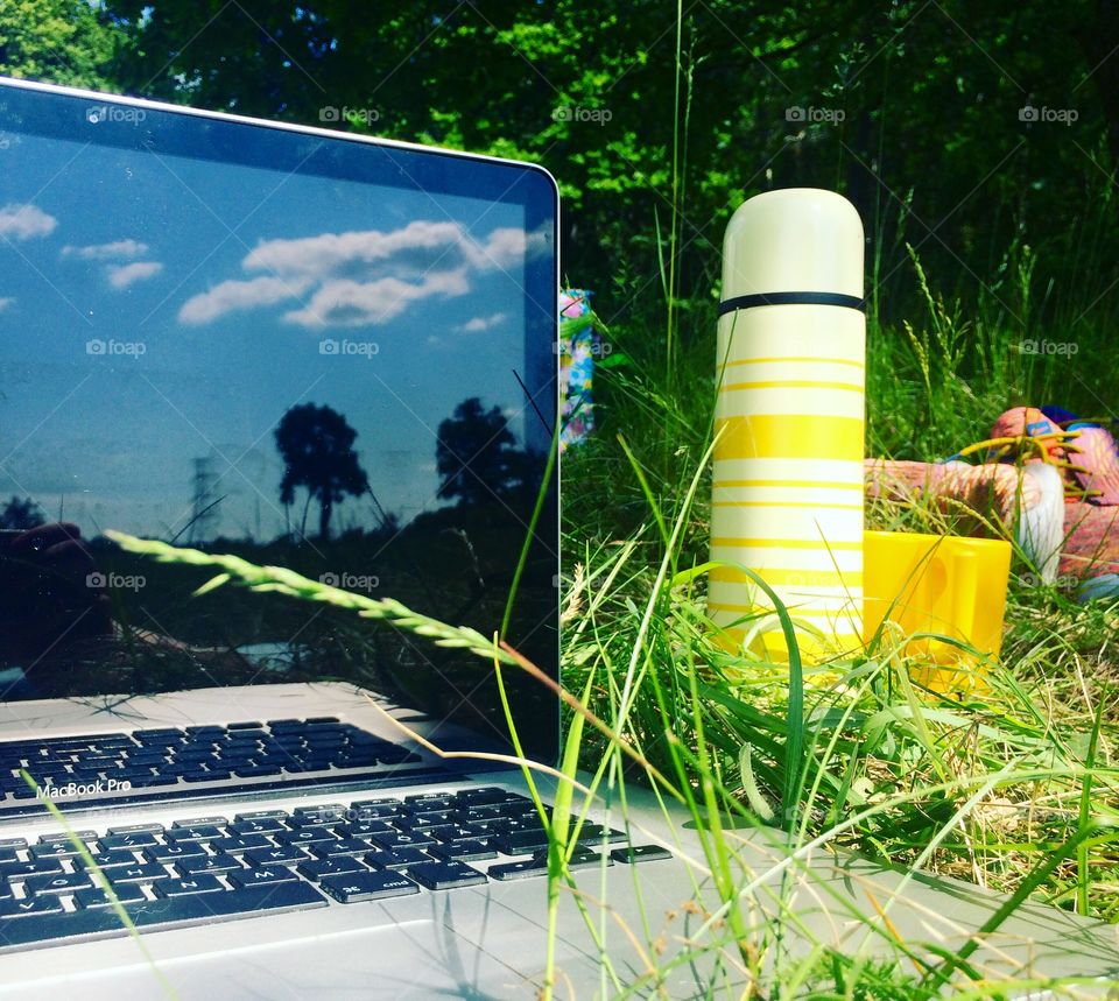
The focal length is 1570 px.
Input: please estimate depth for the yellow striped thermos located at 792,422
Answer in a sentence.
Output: Seen from the camera, the yellow striped thermos located at 792,422 lies at a depth of 80.4 cm.
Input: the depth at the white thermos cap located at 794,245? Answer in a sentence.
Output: From the lens, the white thermos cap located at 794,245 is about 80.0 cm away.
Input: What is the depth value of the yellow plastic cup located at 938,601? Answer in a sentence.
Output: Looking through the camera, the yellow plastic cup located at 938,601 is about 81.4 cm away.
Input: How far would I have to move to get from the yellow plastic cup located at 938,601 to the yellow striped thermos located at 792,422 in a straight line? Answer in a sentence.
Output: The real-world distance between the yellow plastic cup located at 938,601 and the yellow striped thermos located at 792,422 is approximately 12.1 cm.
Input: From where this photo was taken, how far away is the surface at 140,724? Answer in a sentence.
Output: The camera sees the surface at 140,724 at a depth of 63.0 cm.
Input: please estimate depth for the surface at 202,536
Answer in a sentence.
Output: The range from the camera to the surface at 202,536 is 64.2 cm.
